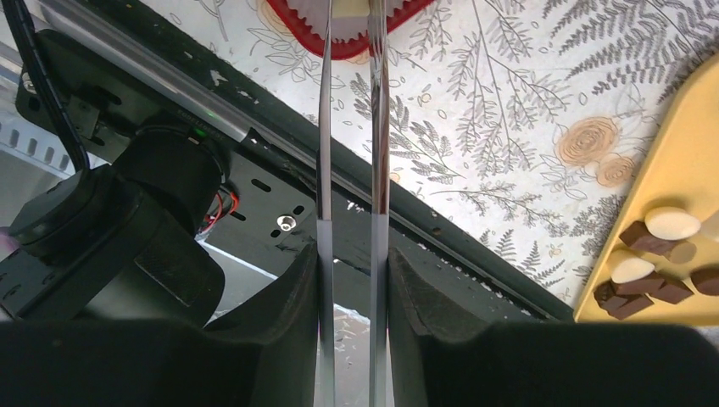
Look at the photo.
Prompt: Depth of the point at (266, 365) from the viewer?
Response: 5.1 centimeters

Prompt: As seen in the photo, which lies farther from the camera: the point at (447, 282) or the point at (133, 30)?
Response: the point at (447, 282)

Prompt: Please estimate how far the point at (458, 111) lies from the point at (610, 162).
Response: 12.4 centimeters

